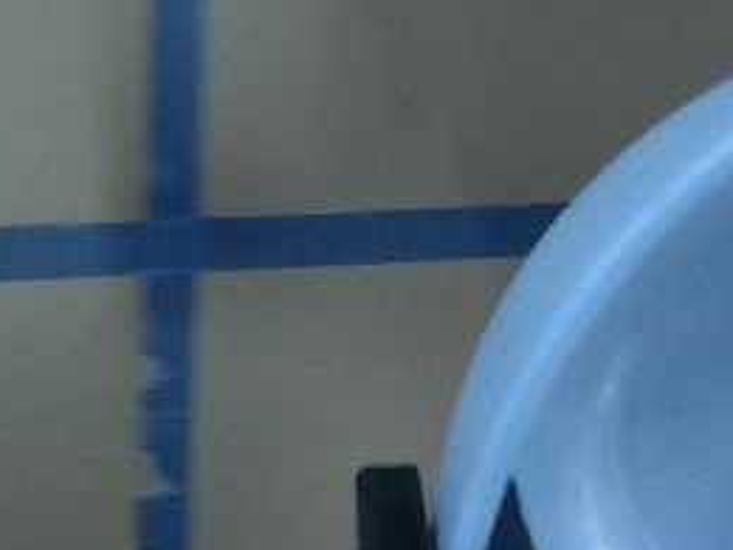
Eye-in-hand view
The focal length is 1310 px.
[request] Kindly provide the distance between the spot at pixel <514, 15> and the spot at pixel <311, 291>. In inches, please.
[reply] The actual distance between the spot at pixel <514, 15> and the spot at pixel <311, 291> is close to 2.5 in.
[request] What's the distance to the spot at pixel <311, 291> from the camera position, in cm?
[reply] In this image, the depth of the spot at pixel <311, 291> is roughly 24.2 cm.
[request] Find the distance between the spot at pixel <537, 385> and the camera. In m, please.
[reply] In camera coordinates, the spot at pixel <537, 385> has a depth of 0.157 m.
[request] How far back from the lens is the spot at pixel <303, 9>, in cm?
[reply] The estimated depth of the spot at pixel <303, 9> from the camera is 22.9 cm.
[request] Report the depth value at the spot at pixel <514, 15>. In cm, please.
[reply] The spot at pixel <514, 15> lies at roughly 23.7 cm from the camera.
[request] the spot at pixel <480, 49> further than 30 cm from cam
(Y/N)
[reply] N
